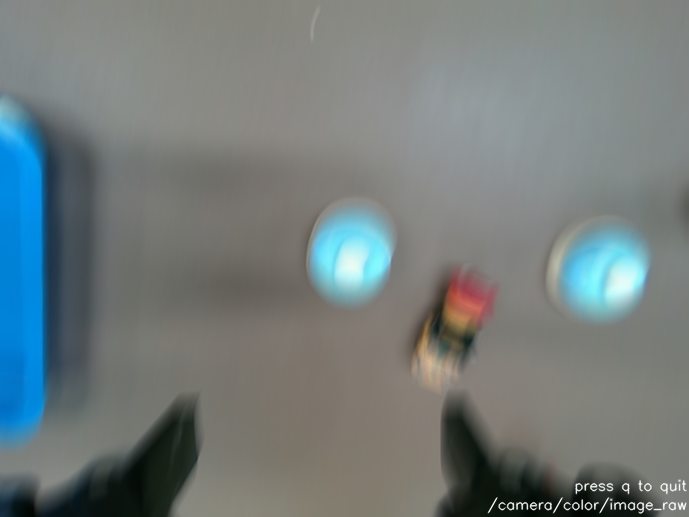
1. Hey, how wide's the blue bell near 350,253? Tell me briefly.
Width-wise, the blue bell near 350,253 comes in at 60 mm.
